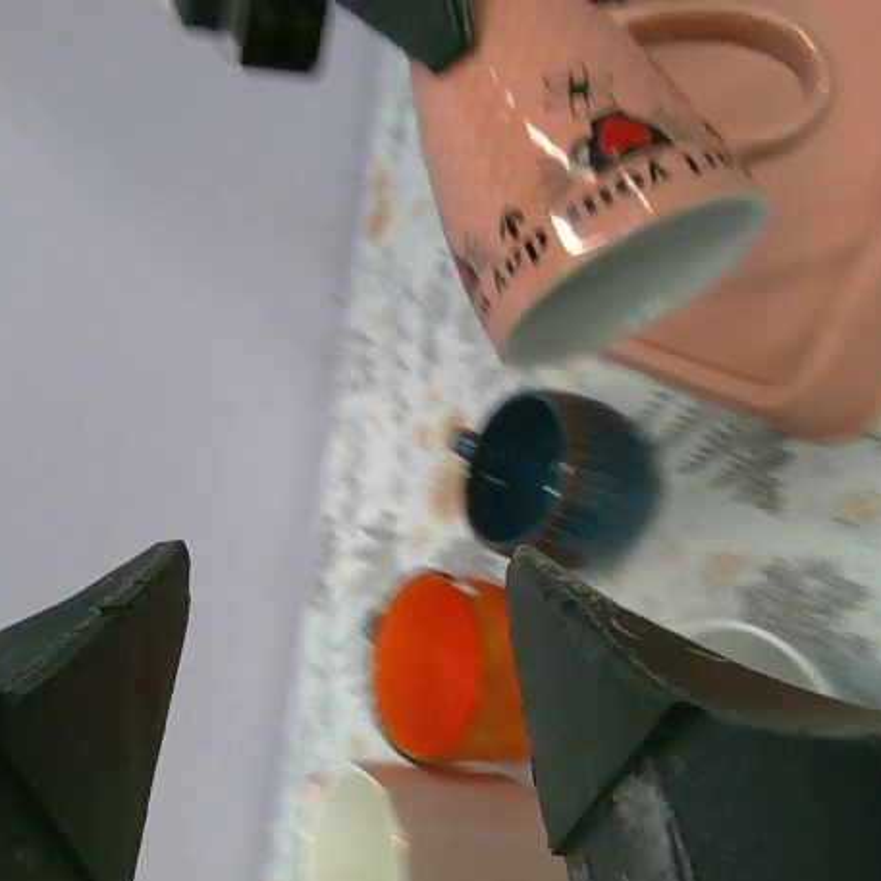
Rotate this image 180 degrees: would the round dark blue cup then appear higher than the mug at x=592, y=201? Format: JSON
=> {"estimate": "yes"}
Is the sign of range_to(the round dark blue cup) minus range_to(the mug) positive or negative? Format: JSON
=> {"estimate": "positive"}
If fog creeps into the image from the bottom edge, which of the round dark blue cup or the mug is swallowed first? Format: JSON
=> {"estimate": "the round dark blue cup"}
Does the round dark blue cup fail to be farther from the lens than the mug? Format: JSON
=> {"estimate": "no"}
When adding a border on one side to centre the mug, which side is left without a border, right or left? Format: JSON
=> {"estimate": "left"}
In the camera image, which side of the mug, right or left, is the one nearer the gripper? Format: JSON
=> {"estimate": "left"}
